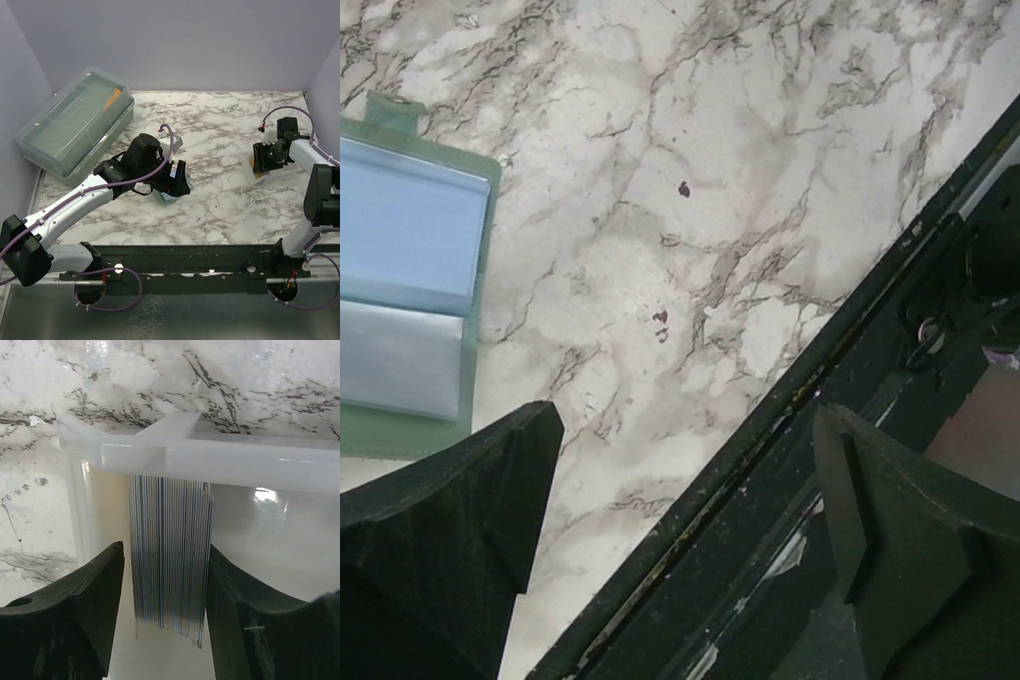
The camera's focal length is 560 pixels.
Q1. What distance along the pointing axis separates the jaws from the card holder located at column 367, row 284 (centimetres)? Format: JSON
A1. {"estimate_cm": 10.7}

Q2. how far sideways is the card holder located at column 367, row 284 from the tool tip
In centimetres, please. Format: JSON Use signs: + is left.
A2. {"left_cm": 15.4}

